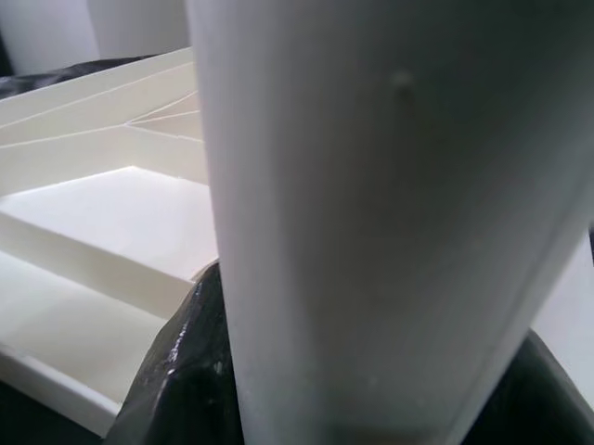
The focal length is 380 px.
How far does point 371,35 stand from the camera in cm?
4.4

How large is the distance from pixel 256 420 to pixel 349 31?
0.060 metres

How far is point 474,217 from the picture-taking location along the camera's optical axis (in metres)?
0.054

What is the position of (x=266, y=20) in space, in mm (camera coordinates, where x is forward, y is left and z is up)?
(50, 4, 26)

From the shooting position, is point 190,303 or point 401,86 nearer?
point 401,86

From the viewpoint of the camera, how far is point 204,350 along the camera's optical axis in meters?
0.059

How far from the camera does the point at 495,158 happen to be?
0.169 ft

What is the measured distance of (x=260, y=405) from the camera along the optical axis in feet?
0.200

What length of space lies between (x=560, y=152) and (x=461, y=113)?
0.110 feet

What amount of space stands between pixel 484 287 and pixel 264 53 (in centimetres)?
5.0

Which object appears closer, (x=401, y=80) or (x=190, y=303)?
(x=401, y=80)

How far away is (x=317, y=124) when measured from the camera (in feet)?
0.160

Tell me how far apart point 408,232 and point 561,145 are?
0.035m

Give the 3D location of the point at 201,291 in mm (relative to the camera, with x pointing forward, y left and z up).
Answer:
(68, 17, -14)

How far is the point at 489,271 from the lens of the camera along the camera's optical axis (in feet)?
0.200

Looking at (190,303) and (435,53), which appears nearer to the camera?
(435,53)

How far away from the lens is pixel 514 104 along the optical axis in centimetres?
4.9

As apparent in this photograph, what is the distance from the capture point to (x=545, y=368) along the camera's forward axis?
0.061 meters

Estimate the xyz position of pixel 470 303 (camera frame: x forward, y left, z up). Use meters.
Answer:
(0.060, -0.028, -0.014)

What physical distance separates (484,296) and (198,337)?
0.047 m
